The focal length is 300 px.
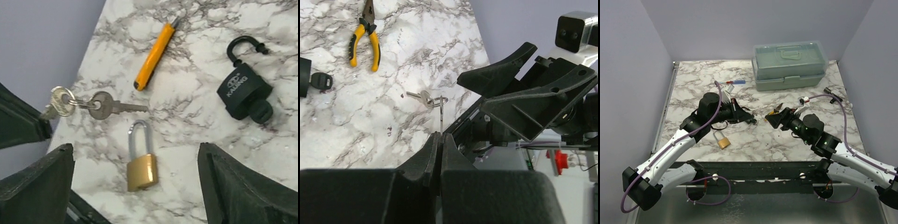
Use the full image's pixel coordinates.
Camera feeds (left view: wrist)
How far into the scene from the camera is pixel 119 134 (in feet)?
1.767

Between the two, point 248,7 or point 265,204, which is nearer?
point 265,204

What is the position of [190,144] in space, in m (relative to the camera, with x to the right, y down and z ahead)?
(0.059, 0.045, 0.414)

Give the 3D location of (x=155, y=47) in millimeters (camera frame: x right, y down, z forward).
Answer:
(11, -111, 509)

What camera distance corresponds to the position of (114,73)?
61.6 centimetres

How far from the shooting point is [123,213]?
18.41 inches

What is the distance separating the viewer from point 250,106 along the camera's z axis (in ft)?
1.131

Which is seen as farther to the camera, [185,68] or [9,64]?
[9,64]

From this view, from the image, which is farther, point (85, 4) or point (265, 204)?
point (85, 4)

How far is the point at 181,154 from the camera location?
420 millimetres

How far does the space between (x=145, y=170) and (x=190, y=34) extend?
0.758 feet

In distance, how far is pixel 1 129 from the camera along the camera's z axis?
19.9cm

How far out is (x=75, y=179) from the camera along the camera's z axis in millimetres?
596

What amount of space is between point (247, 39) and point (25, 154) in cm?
60.3

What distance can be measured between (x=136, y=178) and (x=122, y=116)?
0.461 feet

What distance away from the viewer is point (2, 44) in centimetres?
67.0

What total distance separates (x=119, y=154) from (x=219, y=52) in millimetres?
239
